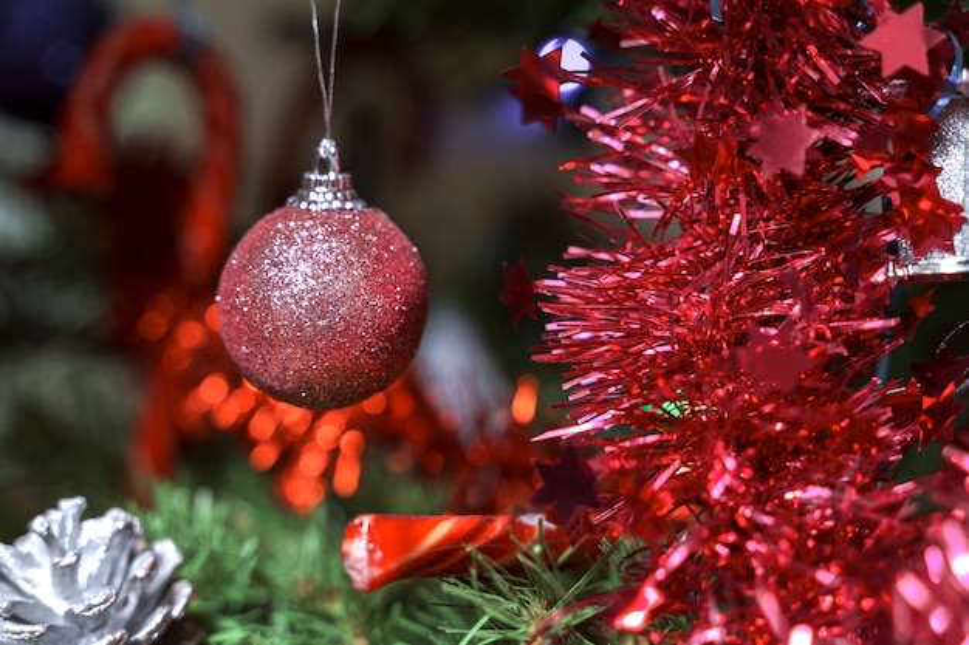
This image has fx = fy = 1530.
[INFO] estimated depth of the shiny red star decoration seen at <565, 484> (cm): 26.9
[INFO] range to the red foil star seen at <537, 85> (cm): 29.8
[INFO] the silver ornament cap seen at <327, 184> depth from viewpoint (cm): 31.0
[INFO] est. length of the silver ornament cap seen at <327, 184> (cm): 1.4
